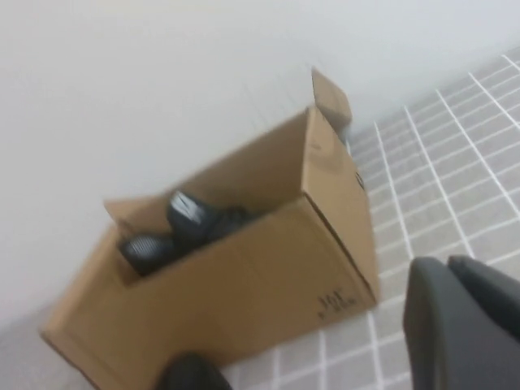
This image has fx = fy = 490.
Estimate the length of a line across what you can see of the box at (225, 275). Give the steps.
Real span ≈ 36.7 cm
Endpoints: (74, 365), (366, 192)
Span in pixels = √((366 - 74)² + (365 - 192)²) = 339 px
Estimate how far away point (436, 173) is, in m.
0.546
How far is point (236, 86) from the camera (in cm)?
74.6
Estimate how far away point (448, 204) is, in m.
0.487
